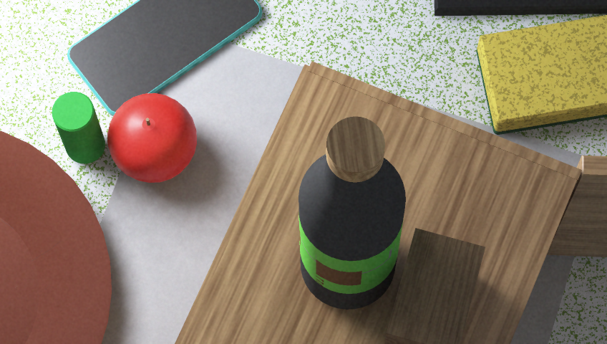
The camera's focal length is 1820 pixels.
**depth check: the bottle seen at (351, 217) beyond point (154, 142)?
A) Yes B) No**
B

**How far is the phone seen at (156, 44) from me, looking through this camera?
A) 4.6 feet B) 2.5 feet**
A

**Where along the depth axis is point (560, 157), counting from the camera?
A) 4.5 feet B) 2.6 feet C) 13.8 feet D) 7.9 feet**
A

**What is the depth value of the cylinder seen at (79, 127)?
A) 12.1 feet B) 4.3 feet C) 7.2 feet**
B

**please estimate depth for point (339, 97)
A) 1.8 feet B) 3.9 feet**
B

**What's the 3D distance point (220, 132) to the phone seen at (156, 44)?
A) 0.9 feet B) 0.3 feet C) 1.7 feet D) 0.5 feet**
B

